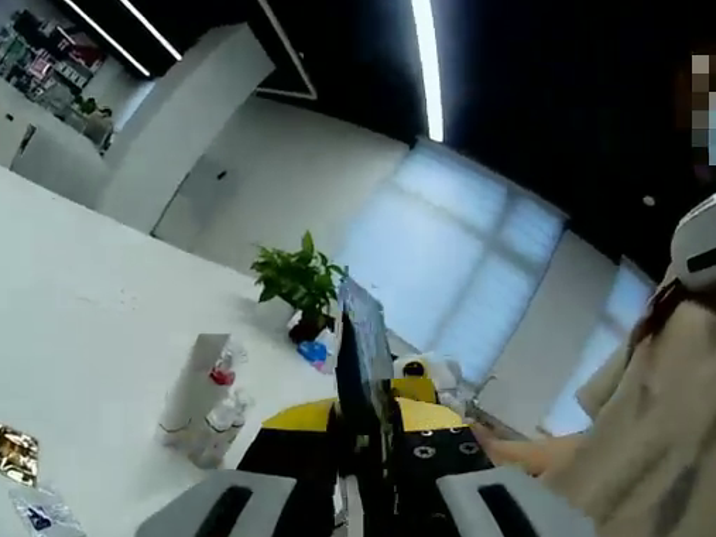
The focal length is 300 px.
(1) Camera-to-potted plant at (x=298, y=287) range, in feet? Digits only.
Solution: 3.3
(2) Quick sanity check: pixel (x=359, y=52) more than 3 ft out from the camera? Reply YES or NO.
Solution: YES
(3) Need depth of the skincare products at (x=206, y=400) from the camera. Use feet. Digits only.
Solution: 1.1
